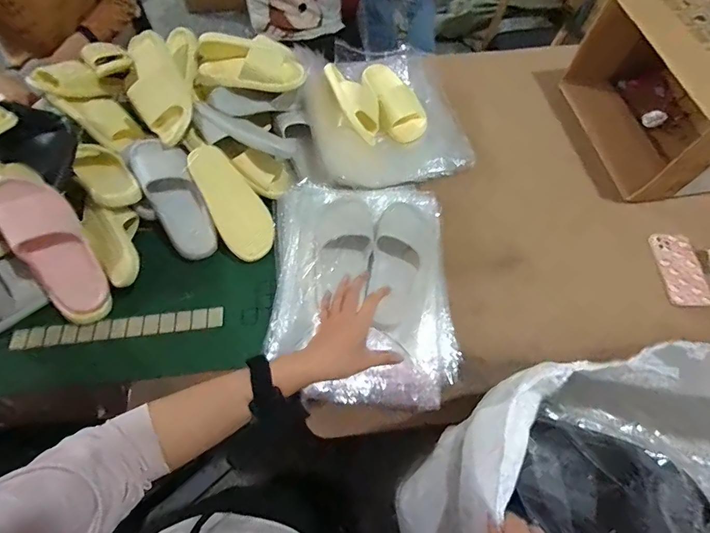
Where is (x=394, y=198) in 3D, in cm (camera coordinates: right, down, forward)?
(8.3, -14.4, 83.1)

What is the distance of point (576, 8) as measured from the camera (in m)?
1.77

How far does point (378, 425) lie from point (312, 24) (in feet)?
4.68

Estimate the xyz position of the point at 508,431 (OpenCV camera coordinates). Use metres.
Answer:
(0.133, 0.142, 0.340)

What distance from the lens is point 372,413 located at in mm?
671

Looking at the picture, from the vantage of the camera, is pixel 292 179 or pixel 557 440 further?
pixel 292 179

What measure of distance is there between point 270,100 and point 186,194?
0.28 m

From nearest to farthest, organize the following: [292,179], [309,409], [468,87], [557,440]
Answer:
1. [557,440]
2. [309,409]
3. [292,179]
4. [468,87]

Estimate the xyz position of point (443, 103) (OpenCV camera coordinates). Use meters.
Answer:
(0.216, -0.399, 0.960)

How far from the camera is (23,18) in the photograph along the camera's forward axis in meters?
0.93

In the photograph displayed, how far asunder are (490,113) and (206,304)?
0.83 m

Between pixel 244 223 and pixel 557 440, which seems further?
pixel 244 223

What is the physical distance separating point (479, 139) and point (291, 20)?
877 mm

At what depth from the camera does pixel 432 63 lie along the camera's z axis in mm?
986

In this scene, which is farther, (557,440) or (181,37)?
(181,37)

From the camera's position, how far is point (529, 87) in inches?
38.12

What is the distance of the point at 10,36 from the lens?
96.5cm

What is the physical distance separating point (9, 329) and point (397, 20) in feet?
5.74

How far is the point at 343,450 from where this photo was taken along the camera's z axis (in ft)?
3.21

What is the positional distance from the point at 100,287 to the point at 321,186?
1.614 feet

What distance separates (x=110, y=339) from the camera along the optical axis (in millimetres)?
719

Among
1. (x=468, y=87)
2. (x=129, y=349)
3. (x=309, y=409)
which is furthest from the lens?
(x=468, y=87)

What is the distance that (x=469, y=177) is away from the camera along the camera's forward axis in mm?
1083
